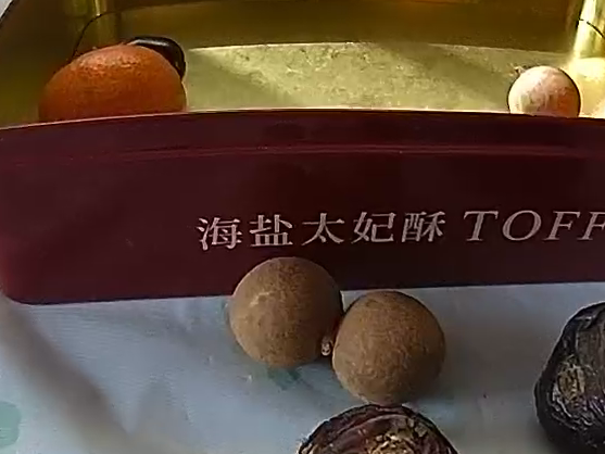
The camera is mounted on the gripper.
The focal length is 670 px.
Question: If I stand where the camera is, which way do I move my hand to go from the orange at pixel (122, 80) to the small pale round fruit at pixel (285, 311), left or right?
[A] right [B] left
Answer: [A]

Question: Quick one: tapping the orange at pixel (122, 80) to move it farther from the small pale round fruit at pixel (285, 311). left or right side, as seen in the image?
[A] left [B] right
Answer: [B]

